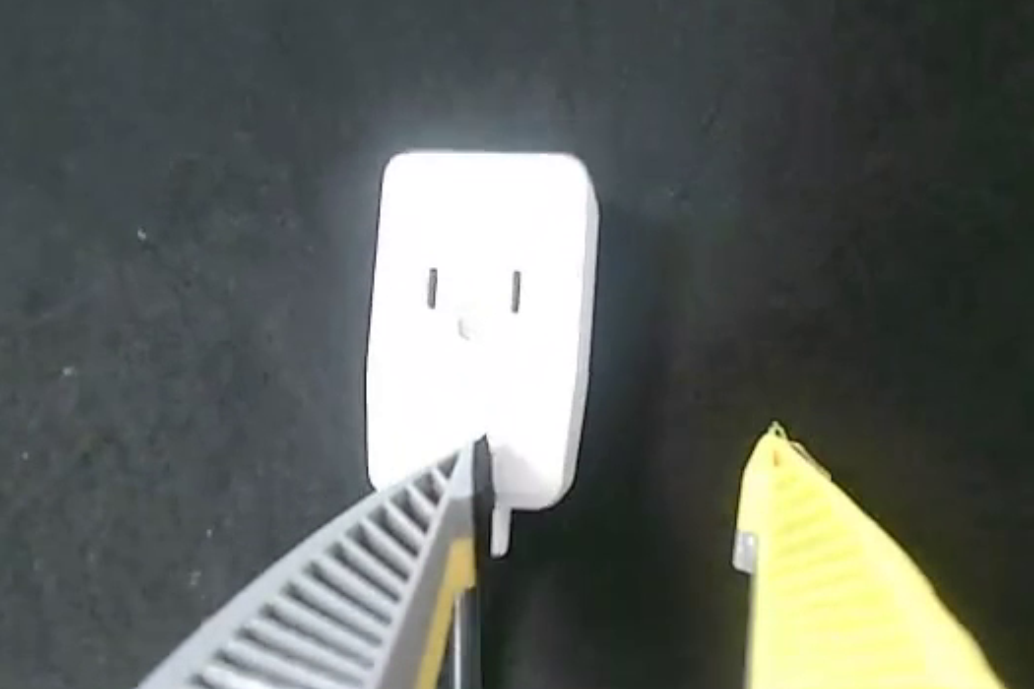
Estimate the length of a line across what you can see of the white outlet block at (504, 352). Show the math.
Actual span ≈ 3.4 cm
Edges: (368, 343), (588, 358)
Span in the image = √((588 − 368)² + (358 − 343)²) = 221 px
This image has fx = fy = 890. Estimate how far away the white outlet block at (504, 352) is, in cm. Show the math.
Distance from the camera = focal length × actual span / span in the image = 890 × 3.4 / 221 = 13.7 cm
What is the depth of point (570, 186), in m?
0.14
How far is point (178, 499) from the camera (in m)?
0.16
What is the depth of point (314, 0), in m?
0.17
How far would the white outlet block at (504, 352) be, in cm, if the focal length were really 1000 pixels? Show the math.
Distance from the camera = focal length × actual span / span in the image = 1000 × 3.4 / 221 = 15.4 cm
